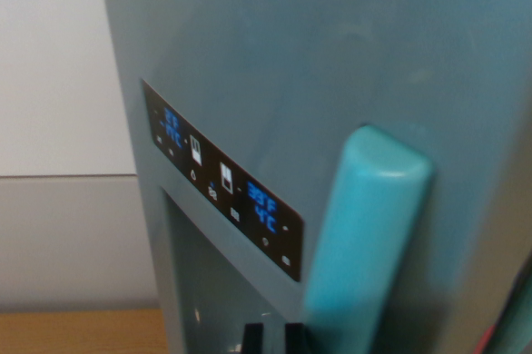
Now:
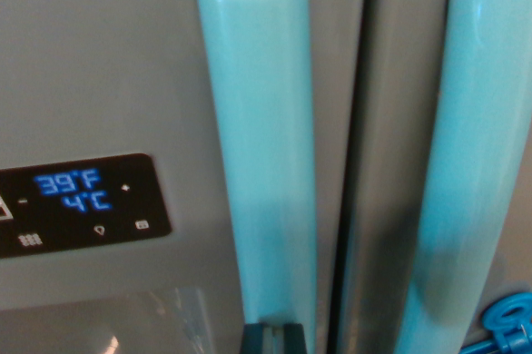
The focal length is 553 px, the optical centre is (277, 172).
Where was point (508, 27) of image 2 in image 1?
out of view
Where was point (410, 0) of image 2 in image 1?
out of view
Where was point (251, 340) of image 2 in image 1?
on the gripper
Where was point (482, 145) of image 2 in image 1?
out of view
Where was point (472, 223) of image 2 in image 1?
out of view
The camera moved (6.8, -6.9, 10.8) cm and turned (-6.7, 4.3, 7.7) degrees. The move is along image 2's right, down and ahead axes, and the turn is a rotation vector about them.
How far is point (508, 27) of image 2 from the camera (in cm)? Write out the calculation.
Same point in image 1: out of view, so can't triangulate
Depth ≈ 12.0 cm
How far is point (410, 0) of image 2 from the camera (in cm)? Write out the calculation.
Same point in image 1: out of view, so can't triangulate
Depth ≈ 12.5 cm
